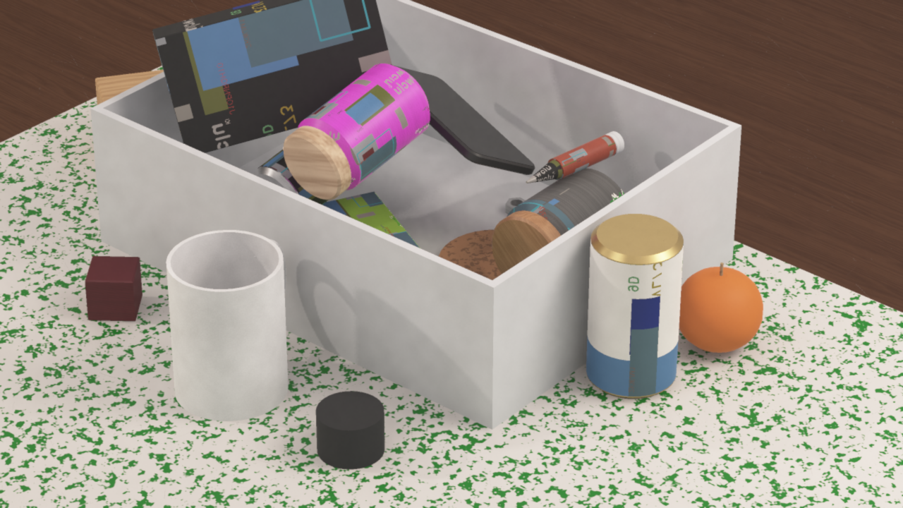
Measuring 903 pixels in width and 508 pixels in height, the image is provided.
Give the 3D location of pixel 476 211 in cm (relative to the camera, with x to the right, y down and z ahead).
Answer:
(2.0, -3.4, 214.5)

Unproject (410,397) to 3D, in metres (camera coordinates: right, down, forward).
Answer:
(-0.030, 0.104, 1.927)

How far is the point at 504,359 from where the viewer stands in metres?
1.87

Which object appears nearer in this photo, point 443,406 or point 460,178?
point 443,406

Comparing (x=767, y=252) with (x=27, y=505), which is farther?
(x=767, y=252)

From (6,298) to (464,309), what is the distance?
1.294 feet

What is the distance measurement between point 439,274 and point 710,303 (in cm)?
21.5

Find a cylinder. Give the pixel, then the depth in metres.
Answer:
[350,430], 1.835 metres

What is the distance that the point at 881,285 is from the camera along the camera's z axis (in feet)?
10.50

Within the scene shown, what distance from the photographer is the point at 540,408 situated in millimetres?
1916

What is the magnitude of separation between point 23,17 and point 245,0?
0.32m

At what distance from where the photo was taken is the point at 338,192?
6.502 feet

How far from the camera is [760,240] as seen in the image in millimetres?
3290

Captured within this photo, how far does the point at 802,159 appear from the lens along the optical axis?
3.46 meters

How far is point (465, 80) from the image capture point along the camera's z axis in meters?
2.19

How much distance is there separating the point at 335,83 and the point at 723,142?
0.994ft

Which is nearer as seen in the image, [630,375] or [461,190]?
[630,375]

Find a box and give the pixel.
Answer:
(264, 65)

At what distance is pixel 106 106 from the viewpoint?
2.05 m
